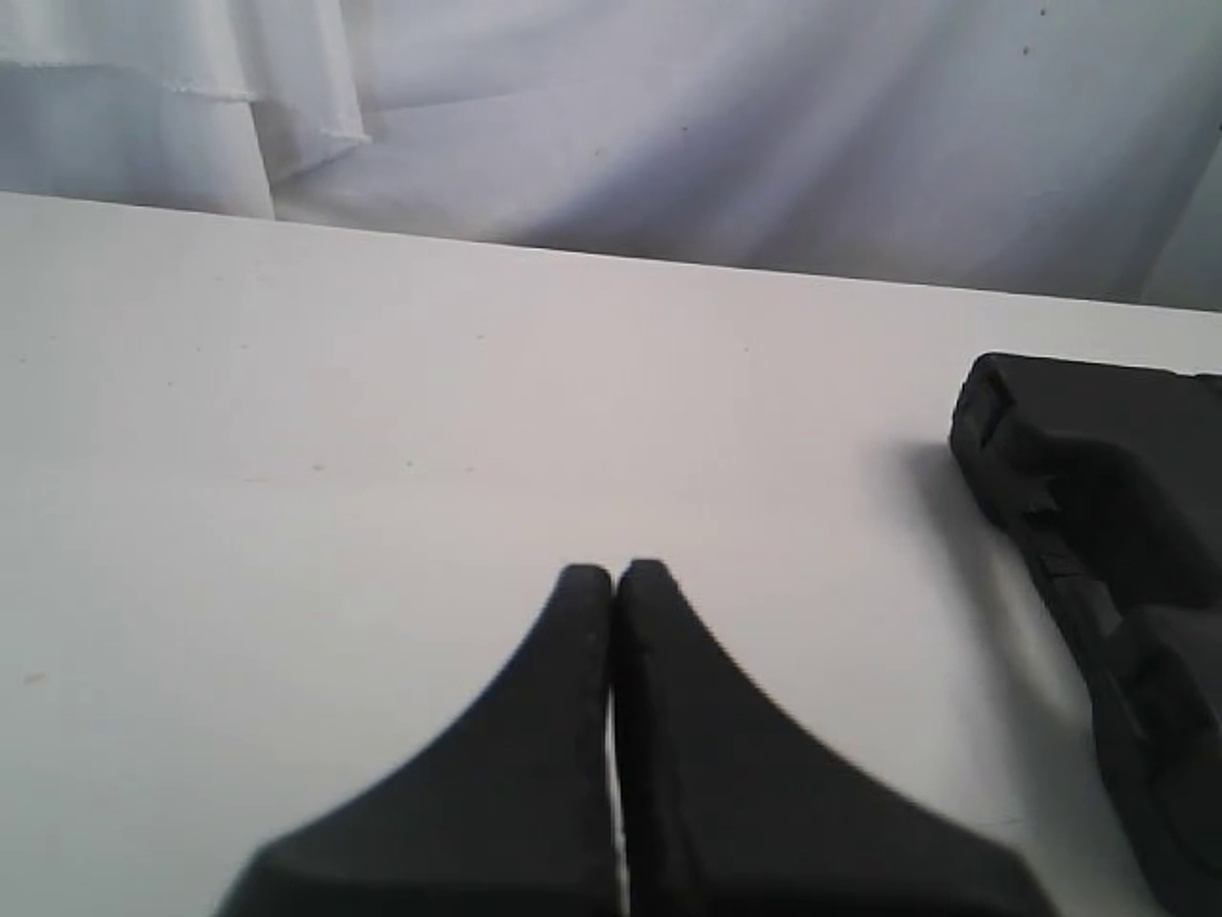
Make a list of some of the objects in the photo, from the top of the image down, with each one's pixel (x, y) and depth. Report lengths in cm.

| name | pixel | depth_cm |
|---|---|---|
| white curtain | [1068, 148] | 86.2 |
| black plastic object | [1106, 482] | 40.4 |

